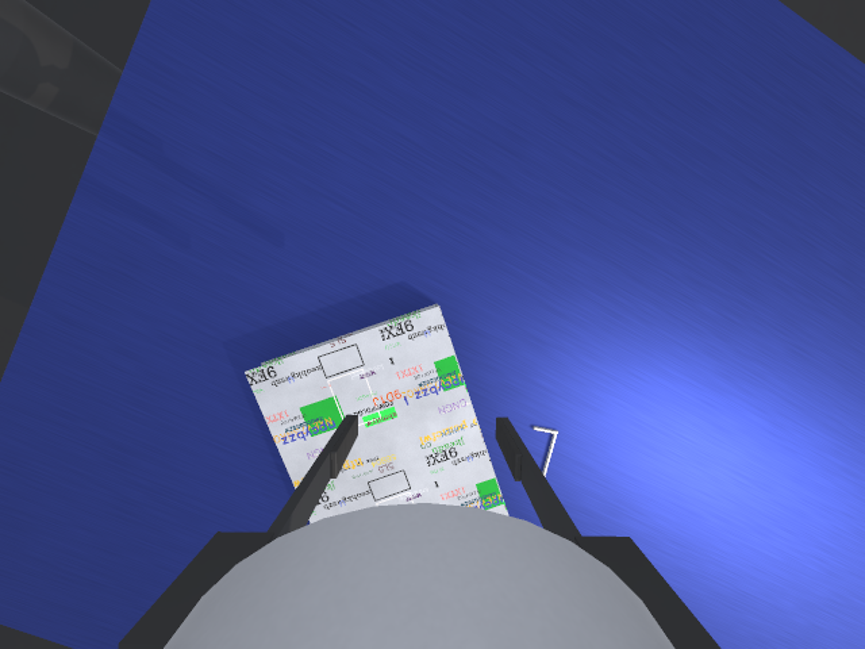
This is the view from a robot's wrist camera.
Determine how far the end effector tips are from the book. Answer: 0.117 m
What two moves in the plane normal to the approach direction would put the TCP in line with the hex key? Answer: 0.117 m to the right and 0.081 m down
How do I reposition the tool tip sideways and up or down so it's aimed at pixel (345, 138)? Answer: 0.067 m to the left and 0.186 m up
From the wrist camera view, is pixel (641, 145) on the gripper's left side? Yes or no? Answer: no
